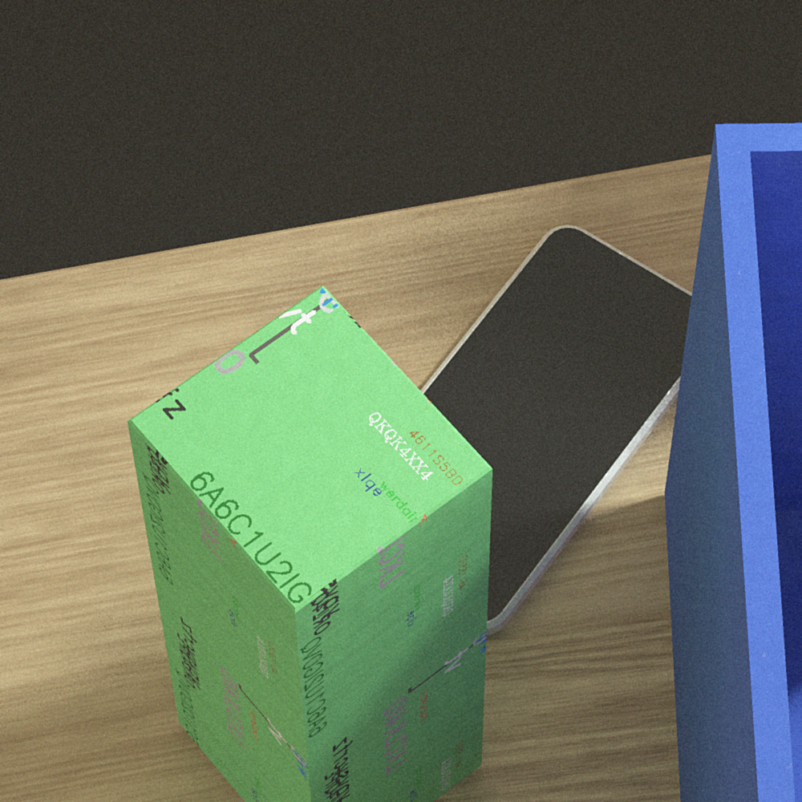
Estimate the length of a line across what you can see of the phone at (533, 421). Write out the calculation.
Physical size ~ 7.0 cm
Opposite edges: (447, 356), (613, 481)
Size in the image = sqrt((613 - 447)**2 + (481 - 356)**2) = 208 px
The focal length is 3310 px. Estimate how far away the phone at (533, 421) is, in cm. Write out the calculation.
Depth = focal length * physical size / size in the image = 3310 * 7.0 / 208 = 111.4 cm
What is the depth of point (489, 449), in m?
1.084
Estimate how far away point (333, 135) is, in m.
2.242
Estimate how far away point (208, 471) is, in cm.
85.9
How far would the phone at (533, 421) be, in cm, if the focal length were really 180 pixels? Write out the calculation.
Depth = focal length * physical size / size in the image = 180 * 7.0 / 208 = 6.1 cm
